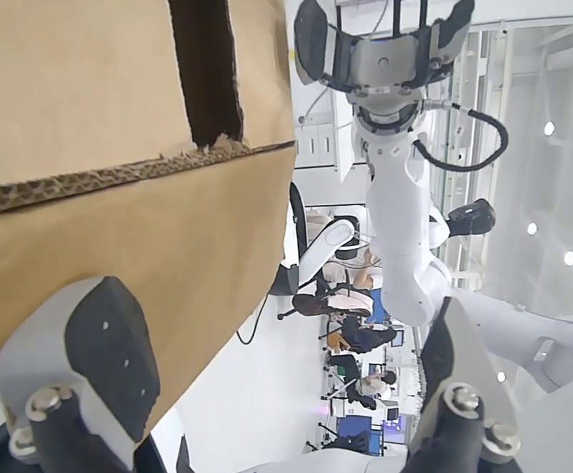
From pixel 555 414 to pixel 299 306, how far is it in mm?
2669

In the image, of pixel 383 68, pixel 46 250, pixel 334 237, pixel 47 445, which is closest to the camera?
pixel 47 445

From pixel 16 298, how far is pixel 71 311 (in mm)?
13

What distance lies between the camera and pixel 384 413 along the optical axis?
4.737 m

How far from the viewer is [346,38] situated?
1.053 ft

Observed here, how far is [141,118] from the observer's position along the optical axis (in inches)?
5.12

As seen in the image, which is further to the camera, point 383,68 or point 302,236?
point 302,236

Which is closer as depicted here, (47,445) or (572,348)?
(47,445)

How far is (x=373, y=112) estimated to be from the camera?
14.40 inches

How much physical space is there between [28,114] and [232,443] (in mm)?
2568

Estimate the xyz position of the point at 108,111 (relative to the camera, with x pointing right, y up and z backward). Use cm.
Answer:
(-5.8, 4.1, -11.3)

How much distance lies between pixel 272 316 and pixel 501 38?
18.110 feet

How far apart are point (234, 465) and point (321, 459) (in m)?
2.189

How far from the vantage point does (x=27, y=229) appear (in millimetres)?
81

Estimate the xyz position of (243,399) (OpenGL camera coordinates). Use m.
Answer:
(-0.305, -1.185, -2.347)

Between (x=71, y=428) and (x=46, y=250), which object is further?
(x=46, y=250)

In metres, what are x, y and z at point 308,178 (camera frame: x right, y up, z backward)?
(0.200, 0.520, -3.252)

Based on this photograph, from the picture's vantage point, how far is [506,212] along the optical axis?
5969 millimetres

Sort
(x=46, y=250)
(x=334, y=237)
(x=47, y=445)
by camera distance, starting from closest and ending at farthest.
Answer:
(x=47, y=445)
(x=46, y=250)
(x=334, y=237)

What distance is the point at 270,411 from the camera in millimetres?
2844

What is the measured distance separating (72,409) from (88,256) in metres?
0.049

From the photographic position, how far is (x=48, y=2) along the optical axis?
9.2cm

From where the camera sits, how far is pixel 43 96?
90 millimetres
